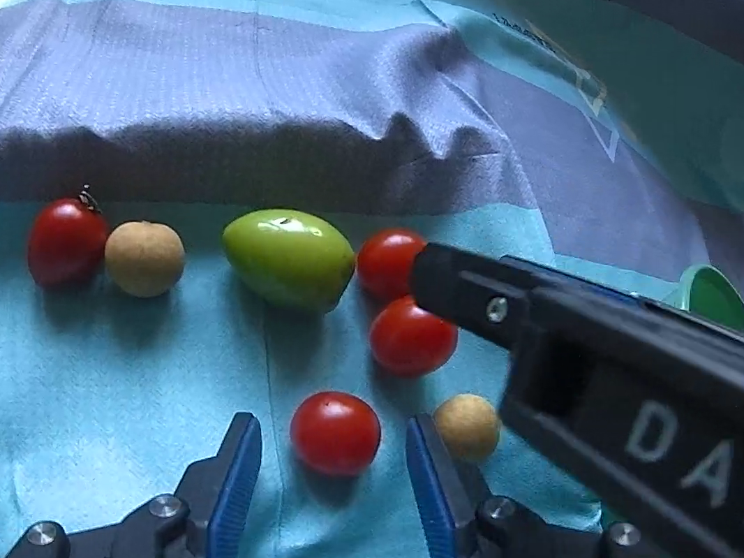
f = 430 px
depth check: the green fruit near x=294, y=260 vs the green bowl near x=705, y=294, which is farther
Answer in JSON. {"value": "green bowl"}
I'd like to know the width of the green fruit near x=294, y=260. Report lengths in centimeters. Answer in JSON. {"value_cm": 4}
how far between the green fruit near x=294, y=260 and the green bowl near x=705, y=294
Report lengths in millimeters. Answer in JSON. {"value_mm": 229}
